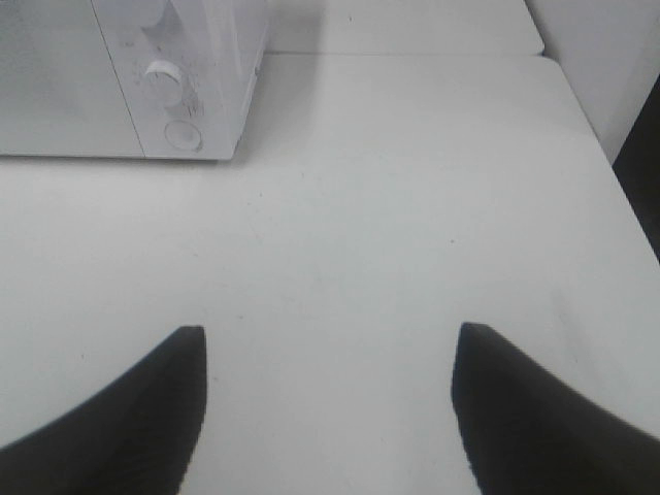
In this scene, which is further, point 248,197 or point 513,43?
point 513,43

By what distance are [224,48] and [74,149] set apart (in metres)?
0.19

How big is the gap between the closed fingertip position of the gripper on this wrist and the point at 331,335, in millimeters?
298

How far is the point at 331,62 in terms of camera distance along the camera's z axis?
2.303 feet

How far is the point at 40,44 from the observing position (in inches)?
17.83

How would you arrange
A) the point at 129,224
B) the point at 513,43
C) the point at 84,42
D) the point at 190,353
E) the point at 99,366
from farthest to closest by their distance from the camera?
1. the point at 513,43
2. the point at 129,224
3. the point at 84,42
4. the point at 99,366
5. the point at 190,353

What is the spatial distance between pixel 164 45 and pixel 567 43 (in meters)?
0.51

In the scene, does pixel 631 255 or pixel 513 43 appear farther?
pixel 513 43

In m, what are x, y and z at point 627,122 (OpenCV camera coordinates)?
(0.322, -0.116, 0.564)

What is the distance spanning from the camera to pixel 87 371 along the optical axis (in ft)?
1.29

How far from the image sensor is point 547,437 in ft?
0.25

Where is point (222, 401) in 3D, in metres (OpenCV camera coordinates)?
(-0.079, 0.126, 0.378)

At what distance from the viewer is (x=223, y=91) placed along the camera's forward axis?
483 mm

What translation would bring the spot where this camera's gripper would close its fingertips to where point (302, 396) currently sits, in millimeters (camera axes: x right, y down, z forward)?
(-20, 91, 259)

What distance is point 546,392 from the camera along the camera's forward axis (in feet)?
0.28

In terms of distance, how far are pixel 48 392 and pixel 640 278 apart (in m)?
0.49

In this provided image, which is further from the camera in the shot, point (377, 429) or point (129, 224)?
point (129, 224)

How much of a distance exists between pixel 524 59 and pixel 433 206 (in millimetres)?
327

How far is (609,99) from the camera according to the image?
0.57 meters

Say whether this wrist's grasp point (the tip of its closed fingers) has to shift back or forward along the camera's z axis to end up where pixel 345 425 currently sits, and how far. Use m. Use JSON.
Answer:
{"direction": "forward", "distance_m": 0.245}

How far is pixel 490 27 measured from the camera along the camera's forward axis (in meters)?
0.76

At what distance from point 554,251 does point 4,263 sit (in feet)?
1.63

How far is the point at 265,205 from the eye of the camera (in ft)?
1.69

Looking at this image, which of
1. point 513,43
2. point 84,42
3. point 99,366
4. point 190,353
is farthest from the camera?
point 513,43

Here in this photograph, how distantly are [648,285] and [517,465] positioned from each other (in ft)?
1.42

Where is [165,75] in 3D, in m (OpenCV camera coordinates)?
(-0.142, -0.133, 0.449)

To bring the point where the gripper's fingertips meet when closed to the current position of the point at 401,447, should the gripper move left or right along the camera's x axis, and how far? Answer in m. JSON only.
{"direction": "right", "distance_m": 0.049}
